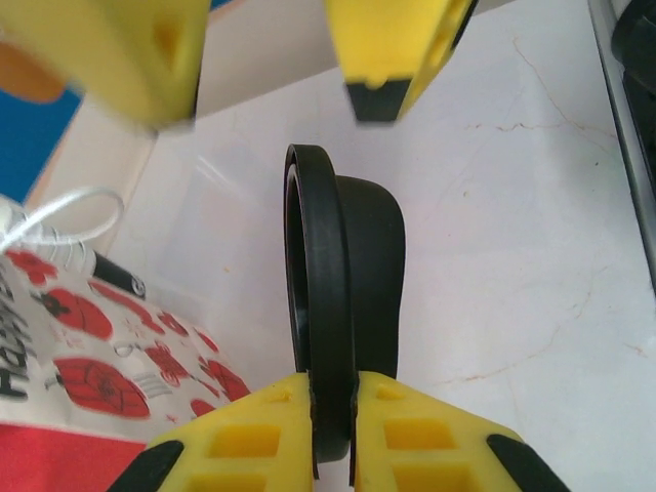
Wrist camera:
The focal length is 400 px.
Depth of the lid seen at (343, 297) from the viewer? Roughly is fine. 8 centimeters
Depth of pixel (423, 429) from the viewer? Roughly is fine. 7 centimeters
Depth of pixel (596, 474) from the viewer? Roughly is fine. 24 centimeters
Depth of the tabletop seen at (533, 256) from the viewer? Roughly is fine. 32 centimeters
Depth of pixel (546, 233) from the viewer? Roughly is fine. 32 centimeters
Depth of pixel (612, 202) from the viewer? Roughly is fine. 31 centimeters
